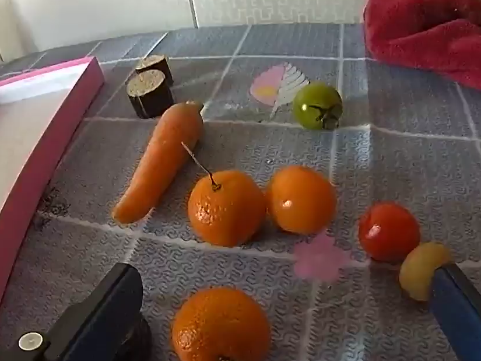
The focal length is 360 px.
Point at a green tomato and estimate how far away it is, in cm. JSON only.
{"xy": [316, 104], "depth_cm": 22.9}
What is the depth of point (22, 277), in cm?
17.1
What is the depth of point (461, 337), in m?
0.08
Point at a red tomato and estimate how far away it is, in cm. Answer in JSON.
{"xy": [388, 231], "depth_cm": 16.0}
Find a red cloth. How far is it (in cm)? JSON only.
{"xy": [401, 38], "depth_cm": 28.0}
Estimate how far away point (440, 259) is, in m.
0.14
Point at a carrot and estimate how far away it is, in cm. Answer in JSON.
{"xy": [181, 123], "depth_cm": 22.6}
